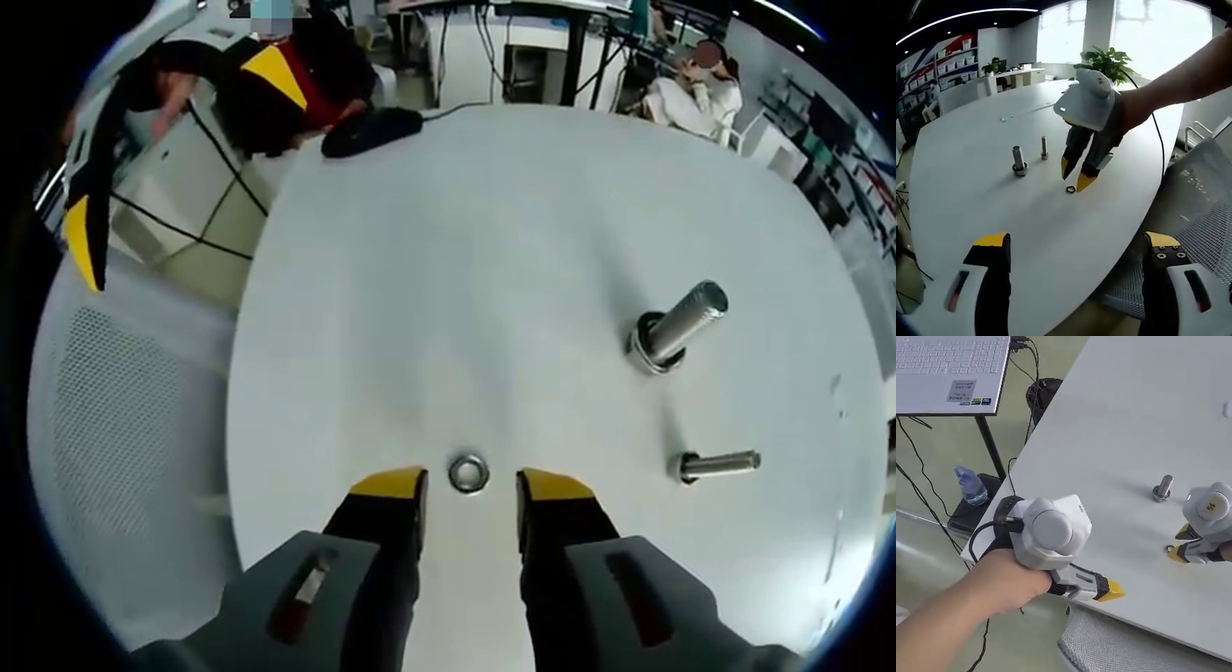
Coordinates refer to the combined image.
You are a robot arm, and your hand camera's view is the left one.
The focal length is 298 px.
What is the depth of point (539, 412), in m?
0.143
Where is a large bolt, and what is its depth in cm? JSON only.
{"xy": [675, 325], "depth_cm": 11.2}
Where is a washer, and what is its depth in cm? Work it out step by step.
Location: (468, 473)
Opposite edges: (448, 473), (490, 473)
Span in pixels = 490 - 448 = 42 px
Physical span: about 1.9 cm
Distance from the camera = focal length * physical span / span in pixels = 298 * 1.9 / 42 = 13.5 cm
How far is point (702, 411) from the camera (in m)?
0.136
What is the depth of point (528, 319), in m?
0.164
